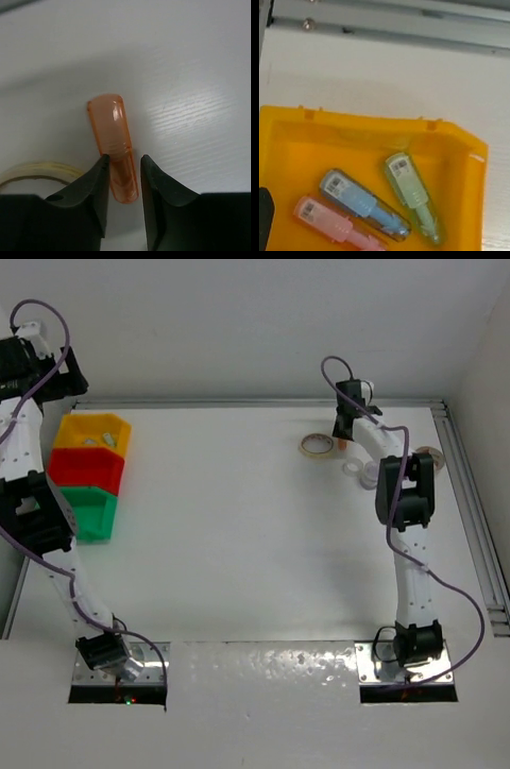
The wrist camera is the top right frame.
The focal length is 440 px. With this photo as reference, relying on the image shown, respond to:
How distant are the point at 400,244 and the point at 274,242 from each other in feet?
0.34

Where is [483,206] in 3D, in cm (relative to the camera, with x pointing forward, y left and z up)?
(35.0, -8.0, -6.5)

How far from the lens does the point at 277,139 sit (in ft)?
1.18

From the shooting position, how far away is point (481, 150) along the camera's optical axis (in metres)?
0.35

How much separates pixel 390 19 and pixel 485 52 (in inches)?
3.93

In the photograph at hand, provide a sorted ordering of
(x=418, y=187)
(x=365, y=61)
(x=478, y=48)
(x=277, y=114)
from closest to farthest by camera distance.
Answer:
(x=277, y=114) → (x=418, y=187) → (x=365, y=61) → (x=478, y=48)

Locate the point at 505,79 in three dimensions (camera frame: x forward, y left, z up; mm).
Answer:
(414, -115, 43)

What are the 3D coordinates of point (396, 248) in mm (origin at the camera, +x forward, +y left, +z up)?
(368, -10, -103)

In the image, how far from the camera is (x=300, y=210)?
359mm

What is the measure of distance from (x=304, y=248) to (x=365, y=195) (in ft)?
0.22

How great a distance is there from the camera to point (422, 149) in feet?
1.22

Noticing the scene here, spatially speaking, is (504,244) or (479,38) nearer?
(504,244)

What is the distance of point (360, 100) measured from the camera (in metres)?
0.41

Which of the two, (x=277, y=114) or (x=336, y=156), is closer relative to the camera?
(x=277, y=114)

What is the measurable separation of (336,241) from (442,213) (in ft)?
0.30

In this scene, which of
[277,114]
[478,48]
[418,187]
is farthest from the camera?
[478,48]

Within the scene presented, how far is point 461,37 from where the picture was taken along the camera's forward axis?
0.44 metres

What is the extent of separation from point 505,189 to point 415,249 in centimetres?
9.8

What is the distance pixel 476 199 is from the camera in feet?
1.14

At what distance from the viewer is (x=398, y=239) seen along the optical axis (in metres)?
0.37

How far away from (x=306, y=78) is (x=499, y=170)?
0.635ft

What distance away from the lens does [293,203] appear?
376mm

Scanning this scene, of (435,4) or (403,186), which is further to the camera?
(435,4)
